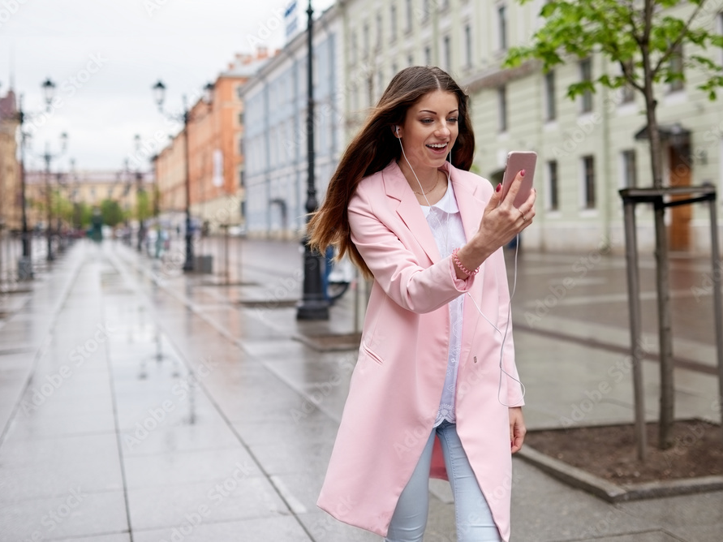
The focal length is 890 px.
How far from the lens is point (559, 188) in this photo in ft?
105

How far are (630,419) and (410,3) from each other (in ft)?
130

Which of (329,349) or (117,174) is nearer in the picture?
(329,349)

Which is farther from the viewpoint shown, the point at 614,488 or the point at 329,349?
the point at 329,349

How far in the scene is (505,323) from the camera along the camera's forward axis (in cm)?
265

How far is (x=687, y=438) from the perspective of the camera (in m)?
5.68

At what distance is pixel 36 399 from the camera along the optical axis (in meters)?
7.46

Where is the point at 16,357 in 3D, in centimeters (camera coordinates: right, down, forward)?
(-383, 96, 991)

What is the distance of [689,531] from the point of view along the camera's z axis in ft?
13.6

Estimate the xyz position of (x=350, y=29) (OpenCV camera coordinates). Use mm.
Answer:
(-645, -13749, 50487)

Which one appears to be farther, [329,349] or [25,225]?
[25,225]

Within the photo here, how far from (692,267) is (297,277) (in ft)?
33.1

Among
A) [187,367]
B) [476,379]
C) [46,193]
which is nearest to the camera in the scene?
[476,379]

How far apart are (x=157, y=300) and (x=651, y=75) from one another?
1352 centimetres

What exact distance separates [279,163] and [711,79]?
6348 cm

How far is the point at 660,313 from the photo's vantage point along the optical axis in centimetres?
542

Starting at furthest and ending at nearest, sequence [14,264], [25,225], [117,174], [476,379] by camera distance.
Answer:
[117,174], [14,264], [25,225], [476,379]

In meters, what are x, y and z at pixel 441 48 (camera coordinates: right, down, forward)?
(3.65, -10.23, 40.63)

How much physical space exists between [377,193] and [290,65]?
2374 inches

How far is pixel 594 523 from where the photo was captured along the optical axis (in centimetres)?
431

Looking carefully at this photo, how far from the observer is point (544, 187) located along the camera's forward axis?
33.0 metres

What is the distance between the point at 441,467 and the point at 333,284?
14065mm

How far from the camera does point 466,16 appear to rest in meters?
38.0
